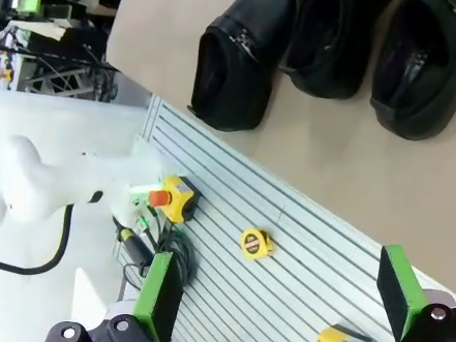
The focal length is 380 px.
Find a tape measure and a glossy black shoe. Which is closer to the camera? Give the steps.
Tape measure: at (255, 241), depth ≈ 68.3 cm
Glossy black shoe: at (455, 10), depth ≈ 27.9 cm
Comparison: 27.9 < 68.3
Closer to the camera: glossy black shoe
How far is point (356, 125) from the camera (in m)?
0.43
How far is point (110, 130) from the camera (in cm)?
196.5
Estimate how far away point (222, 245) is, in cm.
77.1
